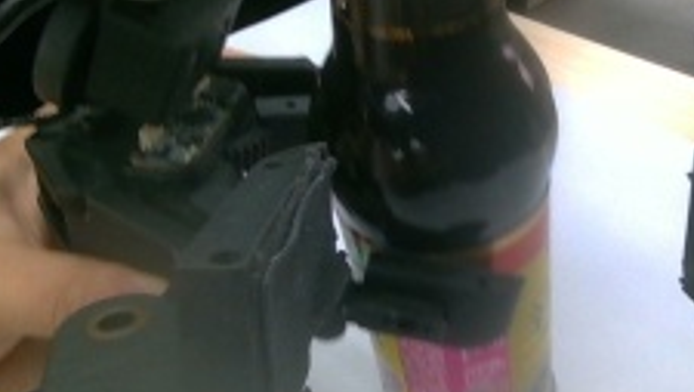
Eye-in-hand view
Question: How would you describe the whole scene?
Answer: A dark glass bottle with a pink, yellow and red label stands on a white surface, with a black gripper finger across its front. Part of a person's hand is visible at the left beside the gripper's dark body. A light wood-colored area shows in the upper right, and the image is somewhat blurry.

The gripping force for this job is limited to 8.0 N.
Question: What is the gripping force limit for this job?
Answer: 8.0 N

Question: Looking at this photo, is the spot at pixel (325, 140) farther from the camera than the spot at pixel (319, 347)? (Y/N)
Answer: N

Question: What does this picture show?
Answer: A dark gripper, with a hand visible at the left edge, is positioned at a dark bottle with a colorful label.

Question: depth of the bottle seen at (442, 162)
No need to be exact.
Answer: 15 centimeters

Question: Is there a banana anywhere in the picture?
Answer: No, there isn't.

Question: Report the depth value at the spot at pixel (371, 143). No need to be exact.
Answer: 16 centimeters

